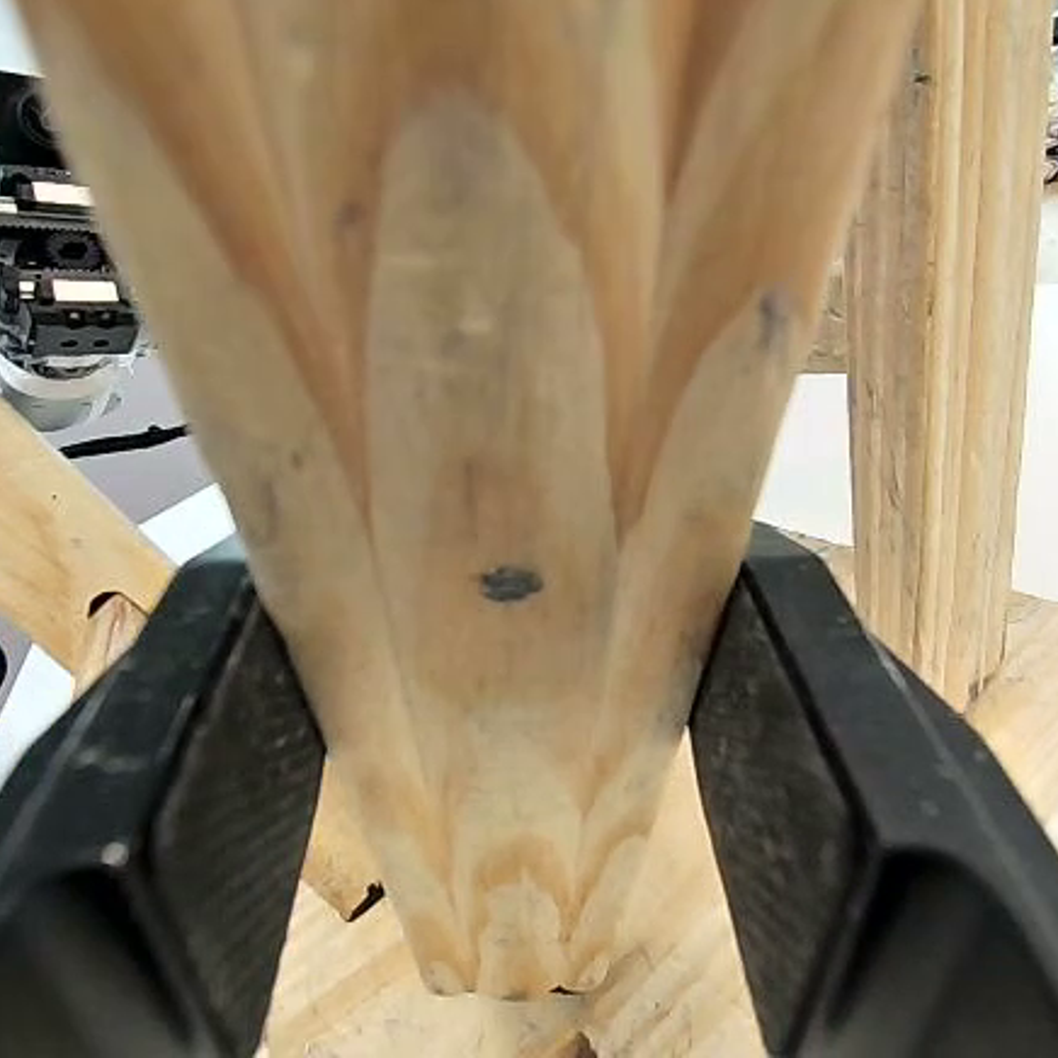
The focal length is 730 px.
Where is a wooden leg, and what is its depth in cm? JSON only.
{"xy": [945, 246], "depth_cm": 13.1}
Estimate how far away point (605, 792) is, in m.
0.09
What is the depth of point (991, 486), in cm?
16.4
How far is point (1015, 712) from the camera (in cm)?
18.9
